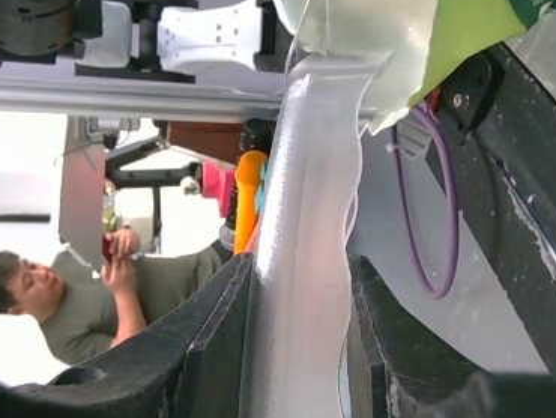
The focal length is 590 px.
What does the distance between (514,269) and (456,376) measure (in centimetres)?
33.2

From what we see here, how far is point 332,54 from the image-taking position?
0.534ft

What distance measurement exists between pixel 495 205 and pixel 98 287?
1916 mm

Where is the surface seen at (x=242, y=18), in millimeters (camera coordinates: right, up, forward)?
(-28, 154, 479)

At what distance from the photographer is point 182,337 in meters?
0.092

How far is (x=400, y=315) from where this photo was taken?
3.92 inches

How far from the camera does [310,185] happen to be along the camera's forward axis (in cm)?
14.1

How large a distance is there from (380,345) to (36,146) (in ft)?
11.599

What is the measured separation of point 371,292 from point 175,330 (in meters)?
0.038

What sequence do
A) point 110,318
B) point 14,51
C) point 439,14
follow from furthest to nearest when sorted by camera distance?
point 110,318 → point 14,51 → point 439,14

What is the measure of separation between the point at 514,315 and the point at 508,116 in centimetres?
13.2

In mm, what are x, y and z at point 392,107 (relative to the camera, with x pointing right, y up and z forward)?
(32, 28, 163)

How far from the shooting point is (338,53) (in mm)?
163

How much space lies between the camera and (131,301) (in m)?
2.094

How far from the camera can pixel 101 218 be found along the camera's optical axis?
102.5cm

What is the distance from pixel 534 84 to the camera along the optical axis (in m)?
0.364

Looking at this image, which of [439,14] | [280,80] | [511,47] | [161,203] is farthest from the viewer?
[161,203]

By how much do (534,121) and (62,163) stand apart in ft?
2.383

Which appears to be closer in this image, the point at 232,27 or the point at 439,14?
the point at 439,14

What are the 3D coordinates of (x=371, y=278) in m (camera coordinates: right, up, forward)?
(0.019, -0.014, 0.120)

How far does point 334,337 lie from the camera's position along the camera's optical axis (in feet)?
0.406

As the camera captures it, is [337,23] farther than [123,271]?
No

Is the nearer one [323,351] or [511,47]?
[323,351]
